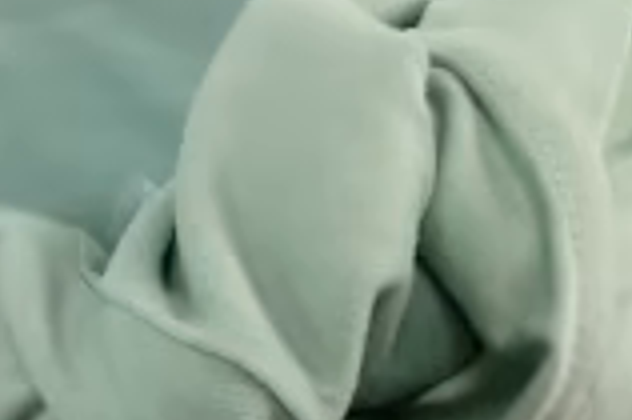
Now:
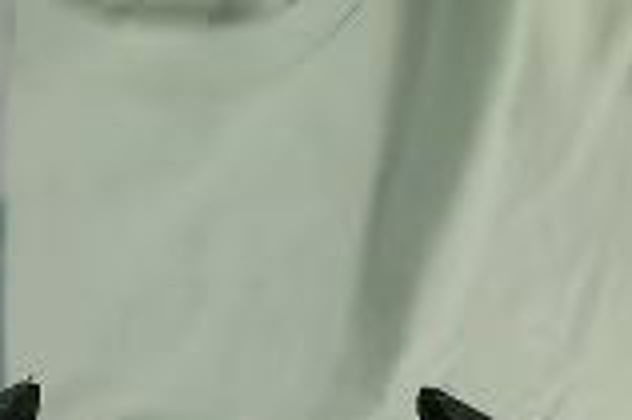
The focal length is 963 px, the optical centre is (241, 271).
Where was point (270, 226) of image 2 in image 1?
out of view
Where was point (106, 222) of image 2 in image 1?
out of view
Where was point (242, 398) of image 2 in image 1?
out of view
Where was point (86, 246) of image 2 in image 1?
out of view
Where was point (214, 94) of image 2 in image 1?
out of view
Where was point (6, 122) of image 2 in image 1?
out of view
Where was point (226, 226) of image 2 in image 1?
out of view
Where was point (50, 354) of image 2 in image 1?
out of view
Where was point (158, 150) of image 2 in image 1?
out of view
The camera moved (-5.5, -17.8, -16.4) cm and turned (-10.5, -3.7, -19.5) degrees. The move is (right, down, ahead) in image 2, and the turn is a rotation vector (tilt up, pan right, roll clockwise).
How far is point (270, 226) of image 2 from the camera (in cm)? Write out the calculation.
Match in image 1: out of view, so can't triangulate
Depth ≈ 35.1 cm
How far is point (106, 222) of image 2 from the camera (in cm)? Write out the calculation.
Match in image 1: out of view, so can't triangulate
Depth ≈ 31.2 cm
